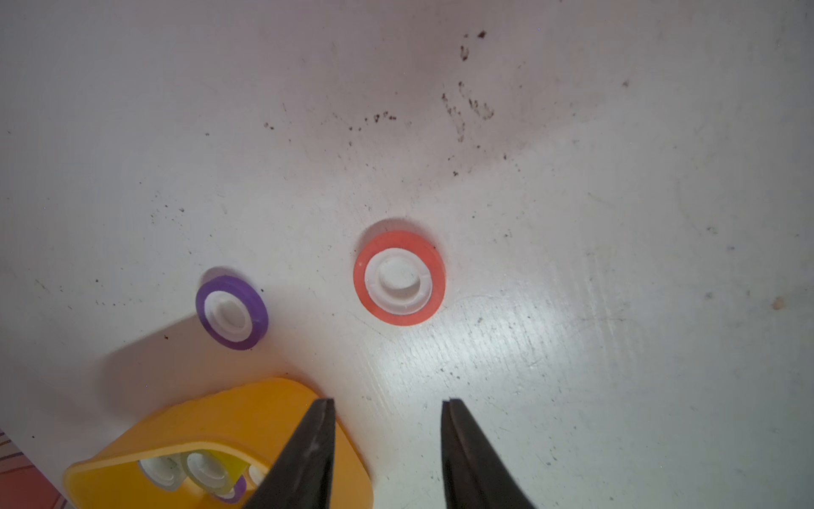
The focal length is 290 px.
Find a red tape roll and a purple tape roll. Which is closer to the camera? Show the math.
Red tape roll: pixel (405, 241), depth ≈ 16.2 cm
Purple tape roll: pixel (233, 315), depth ≈ 21.5 cm
Comparison: 16.2 < 21.5
Closer to the camera: red tape roll
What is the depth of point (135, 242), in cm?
21.4
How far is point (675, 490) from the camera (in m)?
0.175
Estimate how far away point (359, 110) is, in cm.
14.7
